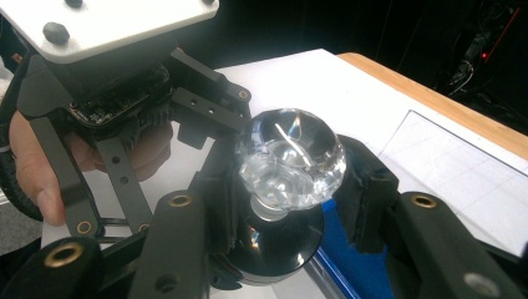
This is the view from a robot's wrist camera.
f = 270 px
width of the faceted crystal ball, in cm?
To grasp the faceted crystal ball, the gripper must open about 3.2 cm.

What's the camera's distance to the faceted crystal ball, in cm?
From the lens, the faceted crystal ball is about 7.9 cm away.

